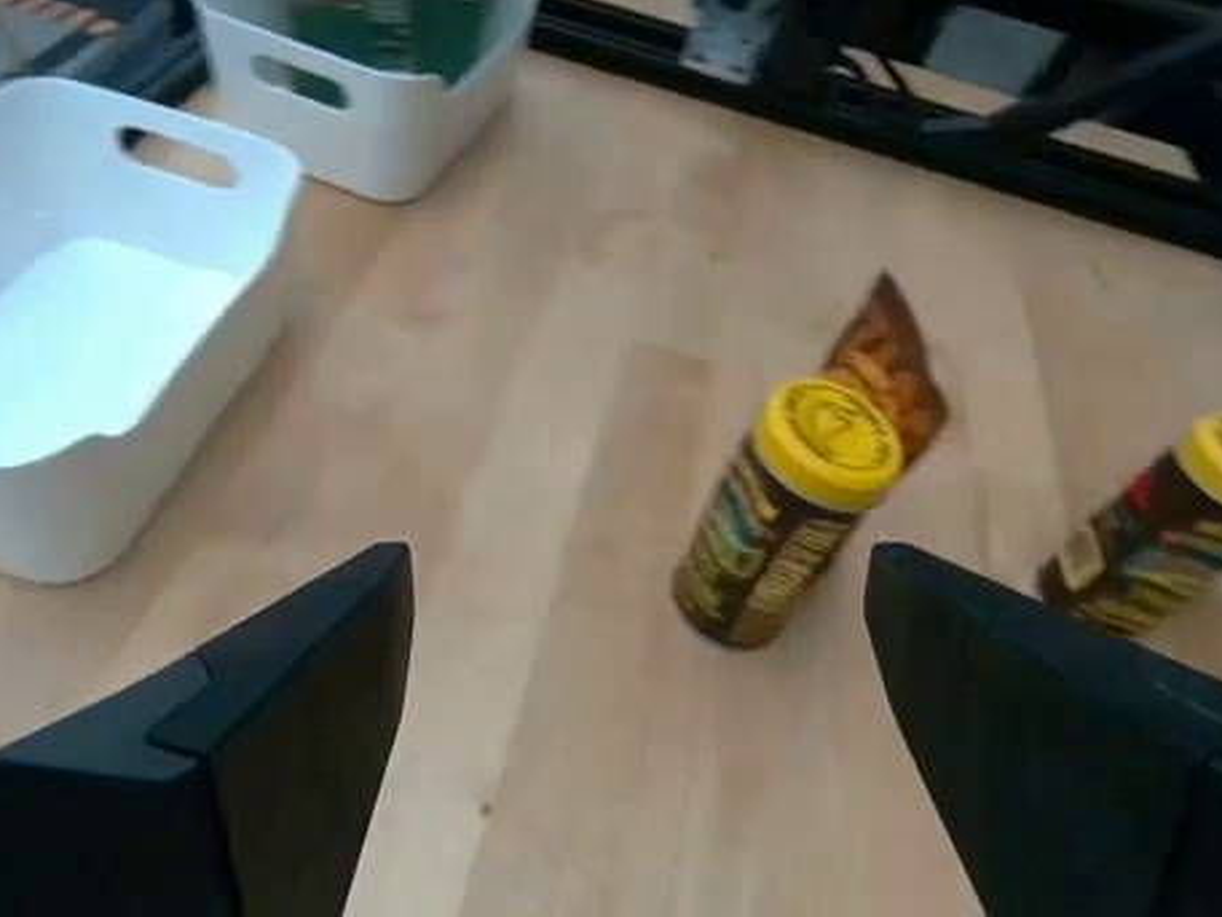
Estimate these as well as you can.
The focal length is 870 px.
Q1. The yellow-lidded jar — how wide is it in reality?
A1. Something like 45 millimetres.

